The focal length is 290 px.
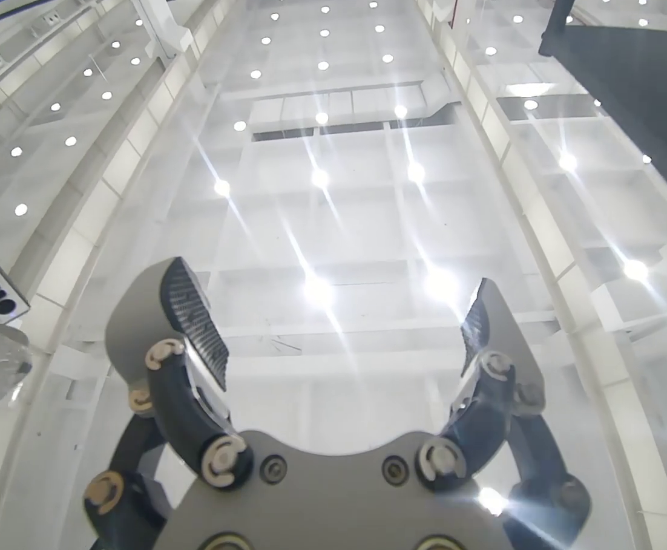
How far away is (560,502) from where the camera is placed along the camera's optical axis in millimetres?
63

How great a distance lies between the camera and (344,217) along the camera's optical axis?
467.9 cm

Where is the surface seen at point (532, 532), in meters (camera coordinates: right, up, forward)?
(0.045, -0.058, 0.061)

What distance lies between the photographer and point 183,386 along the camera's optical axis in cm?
7.4

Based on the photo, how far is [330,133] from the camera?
5281mm

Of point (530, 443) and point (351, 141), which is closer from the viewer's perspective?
point (530, 443)

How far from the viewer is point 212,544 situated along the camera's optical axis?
5.1 centimetres

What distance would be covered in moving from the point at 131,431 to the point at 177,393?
0.02 meters

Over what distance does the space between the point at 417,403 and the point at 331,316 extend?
5.156 ft

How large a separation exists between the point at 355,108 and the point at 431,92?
142.2 centimetres

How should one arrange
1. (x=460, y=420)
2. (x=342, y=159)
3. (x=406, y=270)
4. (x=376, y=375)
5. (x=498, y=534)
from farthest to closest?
(x=342, y=159), (x=406, y=270), (x=376, y=375), (x=460, y=420), (x=498, y=534)

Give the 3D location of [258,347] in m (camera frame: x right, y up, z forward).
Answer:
(-1.086, -1.045, 4.215)

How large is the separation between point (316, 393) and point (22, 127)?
22.233 ft

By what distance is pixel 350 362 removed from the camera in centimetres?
372.9

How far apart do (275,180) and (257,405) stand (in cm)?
363.3

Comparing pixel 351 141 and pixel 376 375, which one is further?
pixel 351 141

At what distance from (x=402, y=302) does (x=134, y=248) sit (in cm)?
443.9

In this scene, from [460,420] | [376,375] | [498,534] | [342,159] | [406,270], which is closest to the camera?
[498,534]

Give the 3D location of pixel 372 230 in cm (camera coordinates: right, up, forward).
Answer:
(62.0, 69.6, 453.0)

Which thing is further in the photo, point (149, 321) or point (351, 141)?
point (351, 141)

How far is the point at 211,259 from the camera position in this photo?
4.70 m

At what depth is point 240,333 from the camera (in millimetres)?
4244

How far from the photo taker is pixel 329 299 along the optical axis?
167.72 inches
